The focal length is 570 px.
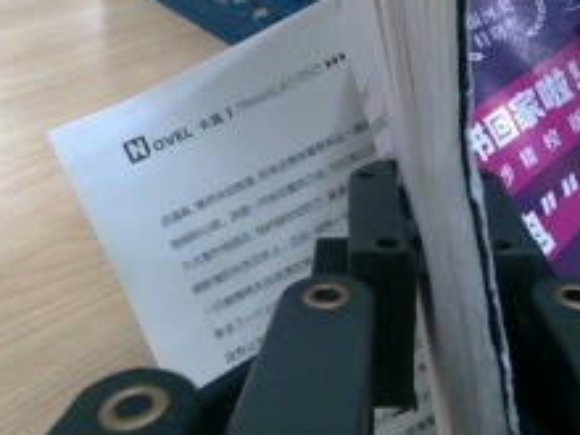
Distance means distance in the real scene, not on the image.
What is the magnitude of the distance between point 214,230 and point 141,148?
0.030m

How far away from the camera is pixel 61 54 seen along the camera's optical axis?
34.5 centimetres

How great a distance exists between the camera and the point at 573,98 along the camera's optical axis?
0.475 ft

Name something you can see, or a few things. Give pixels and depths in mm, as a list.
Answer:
- loose white printed page (230,206): 161 mm

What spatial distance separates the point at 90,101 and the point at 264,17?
0.114 meters

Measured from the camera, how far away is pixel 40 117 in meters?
0.301

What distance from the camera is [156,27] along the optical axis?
1.259ft

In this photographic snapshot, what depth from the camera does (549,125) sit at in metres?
0.144

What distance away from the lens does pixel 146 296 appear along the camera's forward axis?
0.547ft

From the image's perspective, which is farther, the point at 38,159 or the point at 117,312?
the point at 38,159

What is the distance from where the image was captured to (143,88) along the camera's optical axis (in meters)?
0.330

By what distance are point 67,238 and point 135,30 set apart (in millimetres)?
184

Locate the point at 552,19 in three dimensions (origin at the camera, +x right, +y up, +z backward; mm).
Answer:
(70, 53, -144)

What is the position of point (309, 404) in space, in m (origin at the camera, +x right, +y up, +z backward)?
(0.002, -0.018, -0.055)

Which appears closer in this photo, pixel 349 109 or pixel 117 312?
pixel 349 109

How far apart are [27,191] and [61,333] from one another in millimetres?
78

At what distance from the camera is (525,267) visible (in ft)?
0.240

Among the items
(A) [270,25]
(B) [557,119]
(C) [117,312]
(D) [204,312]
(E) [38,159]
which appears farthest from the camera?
(A) [270,25]
